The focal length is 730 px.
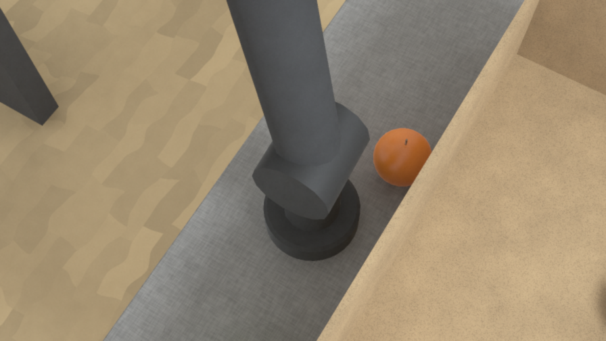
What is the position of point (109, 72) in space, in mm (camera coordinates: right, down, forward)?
(-455, -231, 1701)

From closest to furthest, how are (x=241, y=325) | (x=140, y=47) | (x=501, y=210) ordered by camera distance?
(x=241, y=325) → (x=501, y=210) → (x=140, y=47)

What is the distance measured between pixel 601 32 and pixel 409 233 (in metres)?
0.312

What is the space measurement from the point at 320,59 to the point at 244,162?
328 millimetres

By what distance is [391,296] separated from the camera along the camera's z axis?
2.546ft

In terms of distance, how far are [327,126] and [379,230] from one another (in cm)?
23.7

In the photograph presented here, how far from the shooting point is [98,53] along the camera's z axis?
172.5cm

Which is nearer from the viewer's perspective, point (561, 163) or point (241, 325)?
point (241, 325)

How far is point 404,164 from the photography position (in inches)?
31.05

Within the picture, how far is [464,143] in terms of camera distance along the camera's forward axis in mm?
858

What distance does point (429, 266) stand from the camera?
79.1cm

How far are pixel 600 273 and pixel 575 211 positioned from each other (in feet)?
0.245

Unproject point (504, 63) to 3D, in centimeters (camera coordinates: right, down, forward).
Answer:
(22.6, -12.0, 81.5)

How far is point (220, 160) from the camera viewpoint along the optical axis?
1.592 meters

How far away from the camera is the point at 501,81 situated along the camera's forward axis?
89.7 centimetres

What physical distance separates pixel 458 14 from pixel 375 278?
41.5 cm

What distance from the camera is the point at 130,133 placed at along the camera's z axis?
162.6cm

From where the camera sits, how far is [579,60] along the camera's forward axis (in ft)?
2.835

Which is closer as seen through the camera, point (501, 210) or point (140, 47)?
point (501, 210)

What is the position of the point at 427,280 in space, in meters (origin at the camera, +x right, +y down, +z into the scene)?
(0.134, 0.119, 0.783)

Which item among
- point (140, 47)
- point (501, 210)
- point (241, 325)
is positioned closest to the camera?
point (241, 325)

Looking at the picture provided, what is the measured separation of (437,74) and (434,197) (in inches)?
6.71
